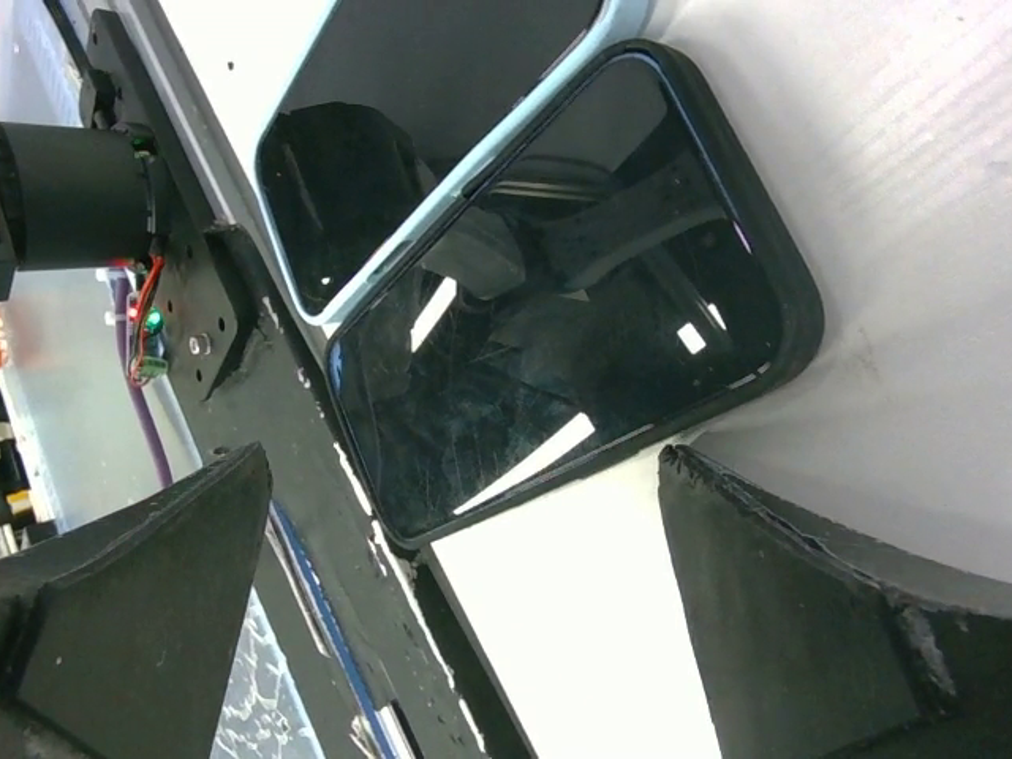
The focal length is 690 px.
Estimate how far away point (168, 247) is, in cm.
30.9
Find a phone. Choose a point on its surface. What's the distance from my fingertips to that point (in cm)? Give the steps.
Where the fingertips would meet: at (462, 458), depth ≈ 15.0 cm
Phone: at (596, 309), depth ≈ 14.8 cm
Ahead = object depth − fingertip depth = 14.8 − 15.0 = -0.2 cm
Right of the fingertips ≈ 2.9 cm
Down from the fingertips ≈ -3.3 cm
Total distance = √(ahead² + right² + down²) = √((-0.2)² + 2.9² + (-3.3)²) = 4.4 cm
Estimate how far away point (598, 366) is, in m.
0.15
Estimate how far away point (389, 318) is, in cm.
20.1
